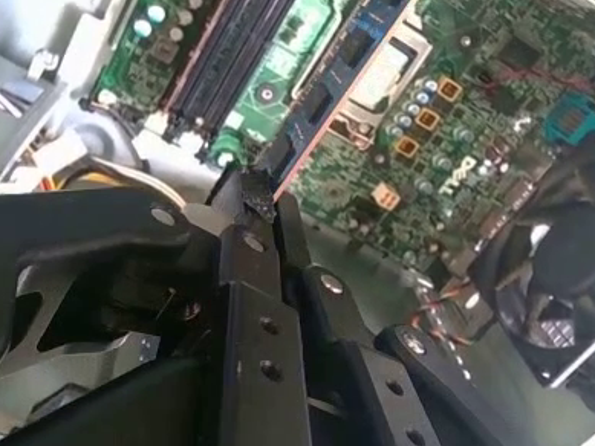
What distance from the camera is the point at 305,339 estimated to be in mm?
111

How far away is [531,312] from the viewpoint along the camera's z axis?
28.4 centimetres

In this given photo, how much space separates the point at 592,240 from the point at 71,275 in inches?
9.53

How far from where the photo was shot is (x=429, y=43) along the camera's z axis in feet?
1.045

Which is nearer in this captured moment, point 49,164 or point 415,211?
point 49,164

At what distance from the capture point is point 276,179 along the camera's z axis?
0.160 meters

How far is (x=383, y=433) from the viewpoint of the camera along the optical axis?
0.264ft

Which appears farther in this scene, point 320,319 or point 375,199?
point 375,199

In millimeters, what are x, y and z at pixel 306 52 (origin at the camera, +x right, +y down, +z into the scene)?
(4, -88, 318)

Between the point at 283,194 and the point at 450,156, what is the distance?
0.724 ft

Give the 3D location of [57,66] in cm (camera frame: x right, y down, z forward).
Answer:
(-12.9, -8.4, 31.4)

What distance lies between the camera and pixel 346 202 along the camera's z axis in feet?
1.189

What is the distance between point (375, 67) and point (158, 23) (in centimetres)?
11.3

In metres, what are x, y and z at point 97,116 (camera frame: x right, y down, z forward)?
(-0.112, -0.059, 0.329)

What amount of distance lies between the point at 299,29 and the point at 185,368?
0.256 meters

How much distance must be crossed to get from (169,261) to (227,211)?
39 mm

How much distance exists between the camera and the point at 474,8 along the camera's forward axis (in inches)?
12.55

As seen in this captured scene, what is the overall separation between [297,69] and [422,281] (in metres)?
0.158

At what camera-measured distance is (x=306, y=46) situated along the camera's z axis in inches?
12.47

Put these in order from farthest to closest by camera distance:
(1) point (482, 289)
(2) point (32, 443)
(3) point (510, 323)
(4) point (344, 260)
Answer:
(4) point (344, 260)
(1) point (482, 289)
(3) point (510, 323)
(2) point (32, 443)

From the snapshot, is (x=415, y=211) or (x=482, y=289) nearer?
(x=482, y=289)

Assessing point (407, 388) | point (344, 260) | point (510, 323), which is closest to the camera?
point (407, 388)

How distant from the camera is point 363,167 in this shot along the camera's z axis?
0.352 meters
